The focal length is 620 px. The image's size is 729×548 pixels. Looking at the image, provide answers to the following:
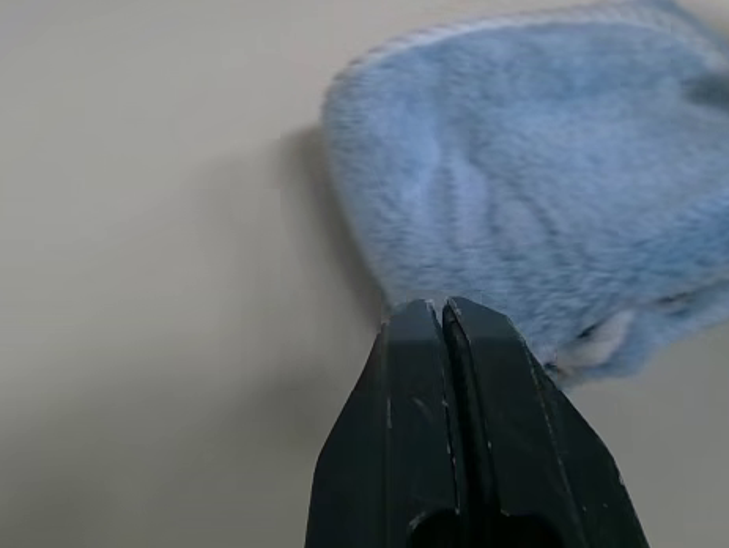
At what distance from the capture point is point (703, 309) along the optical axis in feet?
0.463

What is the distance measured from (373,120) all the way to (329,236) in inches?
1.44

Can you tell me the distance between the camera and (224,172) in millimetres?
203

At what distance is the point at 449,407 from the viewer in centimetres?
7.0

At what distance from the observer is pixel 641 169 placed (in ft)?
0.530

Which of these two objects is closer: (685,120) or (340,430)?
(340,430)

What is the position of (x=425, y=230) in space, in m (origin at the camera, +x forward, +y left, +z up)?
(0.145, -0.014, 0.010)

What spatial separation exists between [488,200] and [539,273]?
2.8cm

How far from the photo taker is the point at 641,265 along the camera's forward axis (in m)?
0.129

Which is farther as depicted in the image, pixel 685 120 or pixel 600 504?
pixel 685 120

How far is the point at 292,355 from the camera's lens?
6.04 inches

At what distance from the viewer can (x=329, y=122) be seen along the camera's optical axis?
171 mm

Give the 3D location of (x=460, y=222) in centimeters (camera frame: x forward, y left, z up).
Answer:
(14.5, -2.2, 1.2)

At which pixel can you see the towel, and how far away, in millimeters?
(586,218), 142 millimeters

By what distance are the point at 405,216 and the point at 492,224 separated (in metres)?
0.020

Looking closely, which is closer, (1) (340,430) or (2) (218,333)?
(1) (340,430)

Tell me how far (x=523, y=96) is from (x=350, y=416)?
0.455 ft

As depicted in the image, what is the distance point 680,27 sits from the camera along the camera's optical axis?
19.9 cm
